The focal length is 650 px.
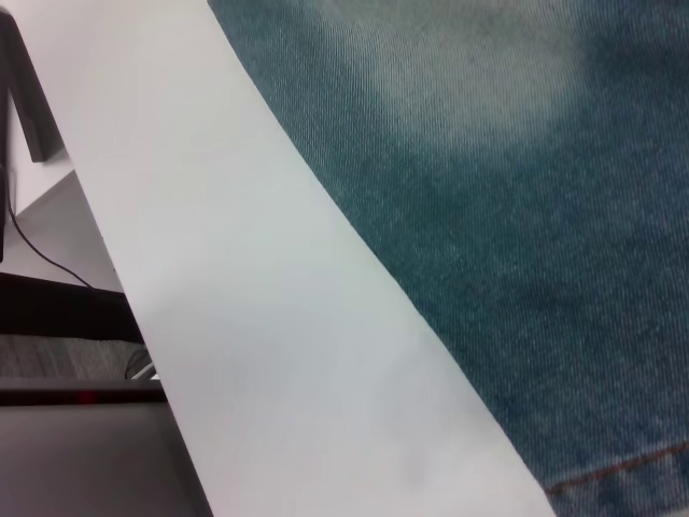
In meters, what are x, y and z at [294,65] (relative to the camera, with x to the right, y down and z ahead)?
(-0.023, -0.079, 0.264)

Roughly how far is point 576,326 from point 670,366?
2.7cm

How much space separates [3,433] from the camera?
447 mm

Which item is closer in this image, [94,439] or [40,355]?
[94,439]

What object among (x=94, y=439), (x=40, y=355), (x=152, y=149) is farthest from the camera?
(x=40, y=355)

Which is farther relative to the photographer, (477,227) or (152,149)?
(152,149)

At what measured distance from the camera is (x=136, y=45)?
0.324m

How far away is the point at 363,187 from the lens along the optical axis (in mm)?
237

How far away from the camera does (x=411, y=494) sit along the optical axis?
8.60 inches

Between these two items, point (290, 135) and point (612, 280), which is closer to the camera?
point (612, 280)

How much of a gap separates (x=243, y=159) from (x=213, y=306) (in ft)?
0.208

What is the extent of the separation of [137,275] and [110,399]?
0.291m

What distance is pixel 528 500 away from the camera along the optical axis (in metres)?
0.201

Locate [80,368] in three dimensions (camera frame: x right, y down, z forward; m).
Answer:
(-0.418, 0.167, 1.013)

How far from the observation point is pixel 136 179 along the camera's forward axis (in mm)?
308

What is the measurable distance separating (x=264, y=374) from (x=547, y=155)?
13.2cm

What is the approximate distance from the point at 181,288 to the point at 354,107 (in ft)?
0.356

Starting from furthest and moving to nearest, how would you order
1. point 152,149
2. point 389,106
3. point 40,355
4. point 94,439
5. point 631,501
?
point 40,355, point 94,439, point 152,149, point 389,106, point 631,501

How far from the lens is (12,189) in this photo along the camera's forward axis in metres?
0.591

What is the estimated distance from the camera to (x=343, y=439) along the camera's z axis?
0.234 metres

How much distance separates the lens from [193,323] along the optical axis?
10.86 inches

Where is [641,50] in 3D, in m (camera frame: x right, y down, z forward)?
(0.087, -0.063, 0.198)

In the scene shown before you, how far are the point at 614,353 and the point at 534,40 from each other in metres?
0.104
